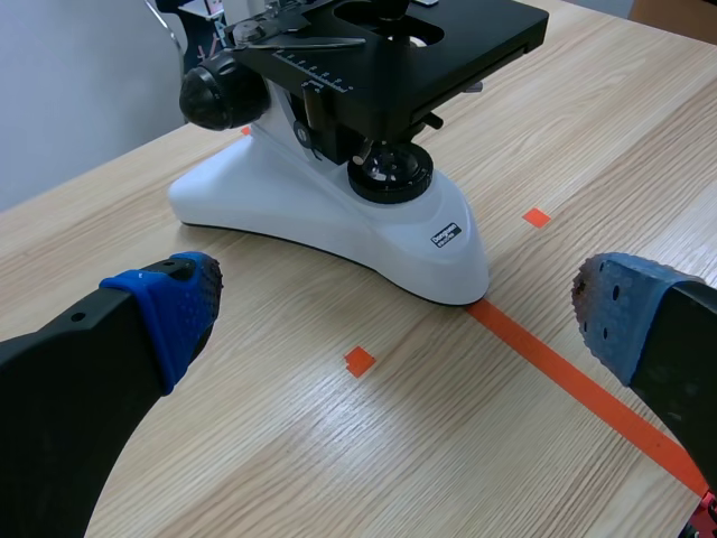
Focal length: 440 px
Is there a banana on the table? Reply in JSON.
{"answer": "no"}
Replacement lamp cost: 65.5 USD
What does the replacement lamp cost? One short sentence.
The replacement lamp costs 65.5 USD.
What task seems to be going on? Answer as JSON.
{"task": "positioning or handling a microscope with a gripper"}
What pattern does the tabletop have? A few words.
Light wood grain
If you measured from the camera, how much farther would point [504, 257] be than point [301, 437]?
8.4 centimetres
